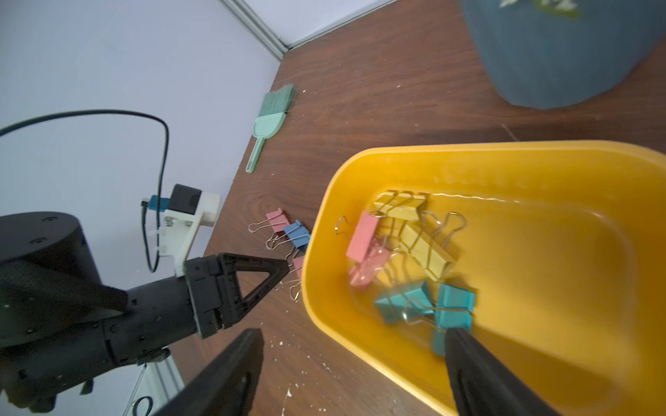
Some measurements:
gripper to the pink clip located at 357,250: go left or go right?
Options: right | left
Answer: right
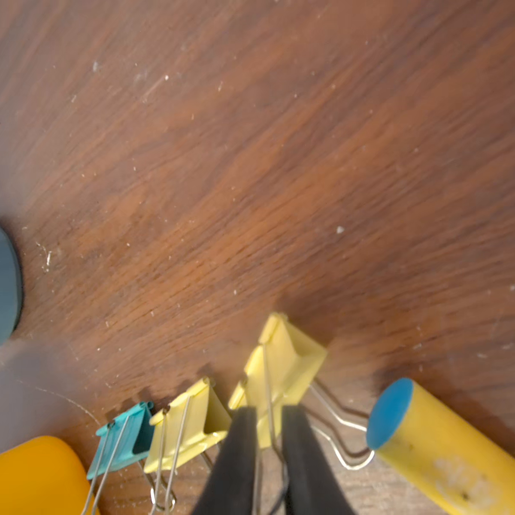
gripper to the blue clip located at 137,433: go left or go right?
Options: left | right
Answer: left
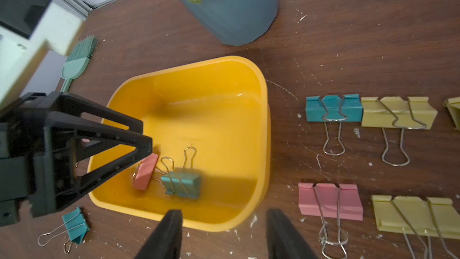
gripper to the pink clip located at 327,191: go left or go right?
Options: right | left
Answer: right
